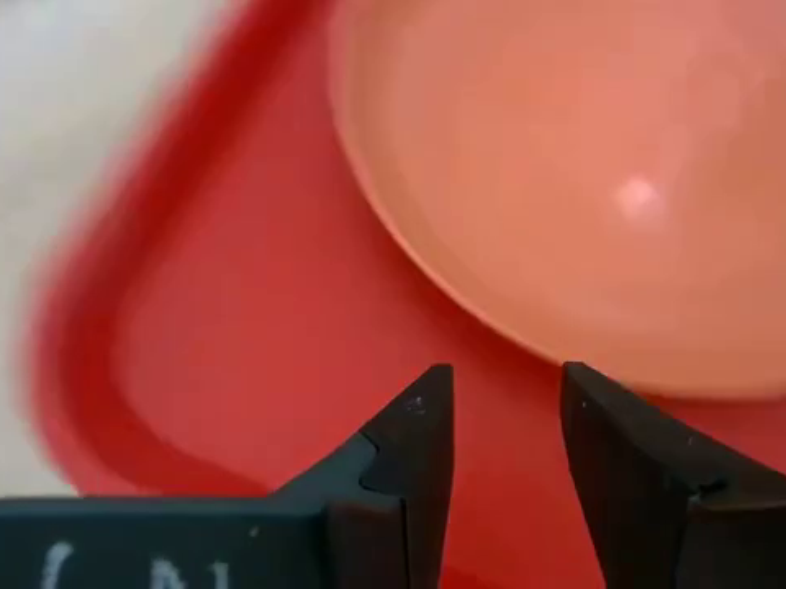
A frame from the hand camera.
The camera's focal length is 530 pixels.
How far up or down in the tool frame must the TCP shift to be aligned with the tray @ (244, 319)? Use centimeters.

down by 2.1

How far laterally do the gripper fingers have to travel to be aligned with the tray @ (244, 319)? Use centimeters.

left by 9.1

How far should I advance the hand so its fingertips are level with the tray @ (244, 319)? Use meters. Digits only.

0.092

